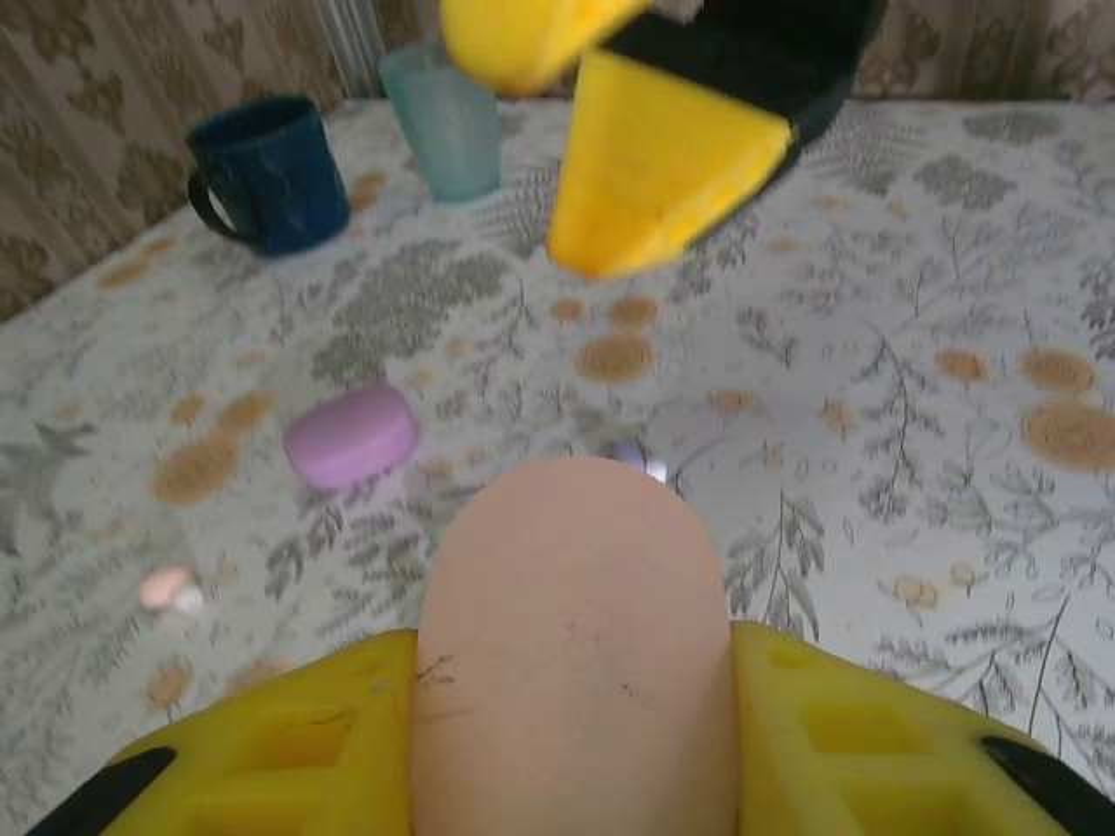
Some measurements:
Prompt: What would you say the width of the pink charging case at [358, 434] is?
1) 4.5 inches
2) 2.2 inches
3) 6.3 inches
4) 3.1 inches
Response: 2

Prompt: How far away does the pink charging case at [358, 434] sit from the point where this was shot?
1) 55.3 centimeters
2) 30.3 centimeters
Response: 2

